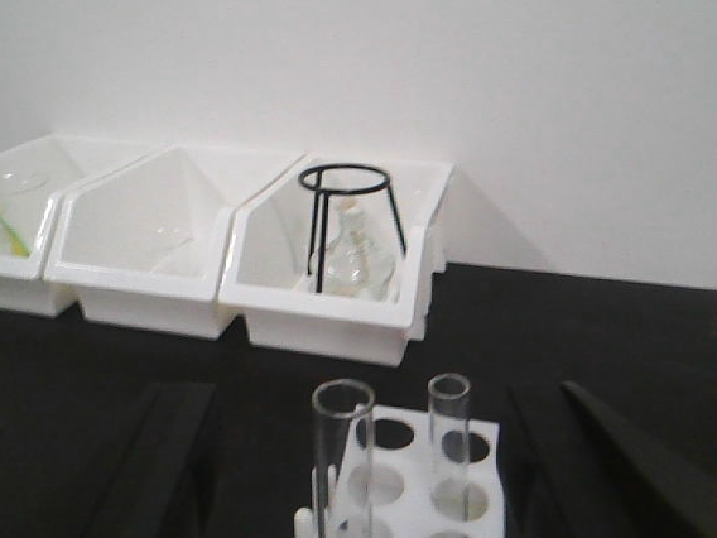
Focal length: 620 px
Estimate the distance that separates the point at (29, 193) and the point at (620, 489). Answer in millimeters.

711 millimeters

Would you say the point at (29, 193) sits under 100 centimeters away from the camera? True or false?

true

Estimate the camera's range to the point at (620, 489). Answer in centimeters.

8.3 centimeters

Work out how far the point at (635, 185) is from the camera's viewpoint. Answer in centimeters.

60.7 centimeters

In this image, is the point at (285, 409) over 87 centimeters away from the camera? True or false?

false

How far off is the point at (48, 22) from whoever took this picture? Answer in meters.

0.684 meters

